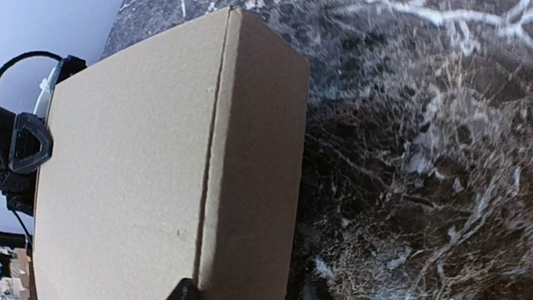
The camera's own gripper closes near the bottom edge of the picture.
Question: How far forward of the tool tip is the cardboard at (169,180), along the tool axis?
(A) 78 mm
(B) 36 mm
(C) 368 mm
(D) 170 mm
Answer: B

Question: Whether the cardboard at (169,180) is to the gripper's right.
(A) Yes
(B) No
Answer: B

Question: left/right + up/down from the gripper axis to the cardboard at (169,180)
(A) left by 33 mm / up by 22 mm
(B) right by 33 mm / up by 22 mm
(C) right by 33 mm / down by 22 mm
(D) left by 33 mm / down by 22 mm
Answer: A

